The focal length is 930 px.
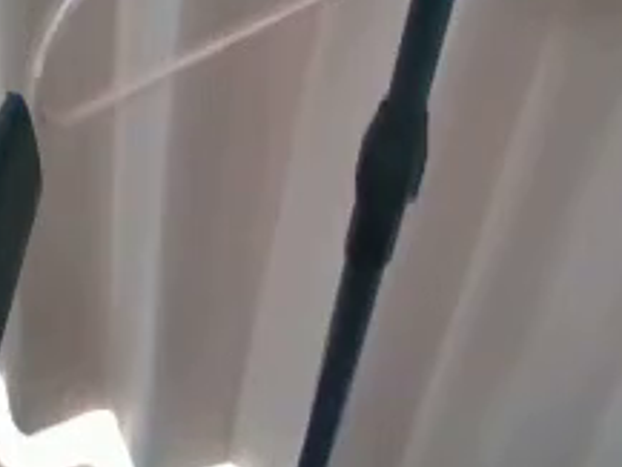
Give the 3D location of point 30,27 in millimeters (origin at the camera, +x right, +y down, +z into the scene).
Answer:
(-263, -193, 867)

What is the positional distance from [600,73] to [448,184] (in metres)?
0.175

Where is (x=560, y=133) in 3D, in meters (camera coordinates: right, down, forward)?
(0.221, -0.089, 0.825)

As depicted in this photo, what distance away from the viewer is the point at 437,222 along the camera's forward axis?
35.78 inches

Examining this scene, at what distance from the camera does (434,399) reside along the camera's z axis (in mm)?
1070

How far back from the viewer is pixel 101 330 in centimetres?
112.3

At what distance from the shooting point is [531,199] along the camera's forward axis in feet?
2.875

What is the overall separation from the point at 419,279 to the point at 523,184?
0.156 m

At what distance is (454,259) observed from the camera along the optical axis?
935 millimetres

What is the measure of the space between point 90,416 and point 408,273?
49.2 centimetres

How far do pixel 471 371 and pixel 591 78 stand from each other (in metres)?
0.379

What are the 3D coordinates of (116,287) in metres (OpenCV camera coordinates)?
(-0.223, 0.062, 1.074)

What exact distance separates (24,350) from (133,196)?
0.296 meters

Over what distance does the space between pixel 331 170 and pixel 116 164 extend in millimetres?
228

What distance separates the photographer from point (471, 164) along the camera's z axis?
2.826 ft

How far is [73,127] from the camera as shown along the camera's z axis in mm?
925

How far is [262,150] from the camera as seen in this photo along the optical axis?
900 mm

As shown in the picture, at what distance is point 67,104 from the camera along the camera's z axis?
909mm
